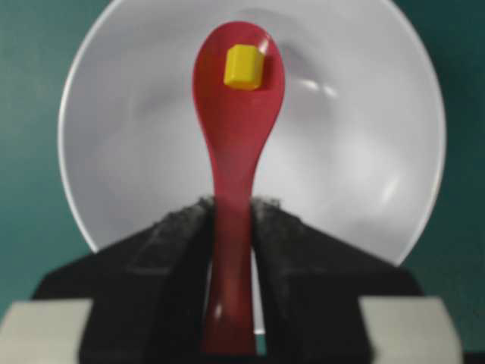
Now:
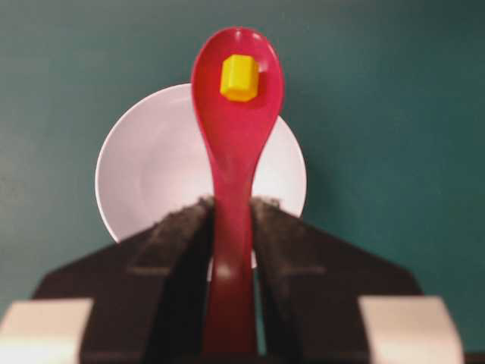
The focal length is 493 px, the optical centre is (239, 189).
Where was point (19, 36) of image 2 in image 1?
out of view
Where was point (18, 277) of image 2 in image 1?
[12, 278]
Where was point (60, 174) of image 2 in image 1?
[35, 124]
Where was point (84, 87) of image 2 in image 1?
out of view
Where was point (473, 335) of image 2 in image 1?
out of view
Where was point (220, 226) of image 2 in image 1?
moved
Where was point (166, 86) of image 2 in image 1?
out of view
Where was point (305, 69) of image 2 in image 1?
out of view
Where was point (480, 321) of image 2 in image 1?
out of view
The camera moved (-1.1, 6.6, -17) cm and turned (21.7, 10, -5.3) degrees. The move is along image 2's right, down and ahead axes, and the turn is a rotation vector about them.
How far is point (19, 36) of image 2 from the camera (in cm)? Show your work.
In image 1: out of view, so can't triangulate
Depth by eye ≈ 46.2 cm
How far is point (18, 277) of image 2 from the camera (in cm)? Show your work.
In image 1: (12, 278)
Lens distortion: small
With the camera's turn undone = (12, 278) rotated by (-21.7, -10, 5.3) degrees = (-173, 487)
Disparity in y = 487 - 277 = 210 px
Pixels from centre = 487 - 189 = 298 px
Depth = (focal length * move down - pixels from centre * move ahead) / disparity = (493 * 6.6 - 298 * (-17)) / 210 = (3253.8 - (-5066)) / 210 = 8319.8 / 210 = 39.6 cm
